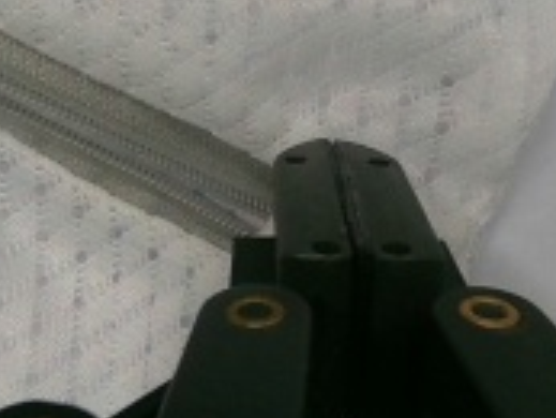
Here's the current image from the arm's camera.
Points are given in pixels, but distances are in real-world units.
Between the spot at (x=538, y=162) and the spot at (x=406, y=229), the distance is 50 mm.
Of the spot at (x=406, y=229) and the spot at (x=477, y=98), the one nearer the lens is the spot at (x=406, y=229).
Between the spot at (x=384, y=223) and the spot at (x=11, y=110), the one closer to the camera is the spot at (x=384, y=223).
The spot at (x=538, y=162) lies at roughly 116 mm from the camera.
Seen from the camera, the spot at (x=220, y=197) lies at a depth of 102 mm.
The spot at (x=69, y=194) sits 114 mm from the camera.
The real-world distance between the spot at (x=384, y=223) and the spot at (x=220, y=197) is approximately 32 mm.
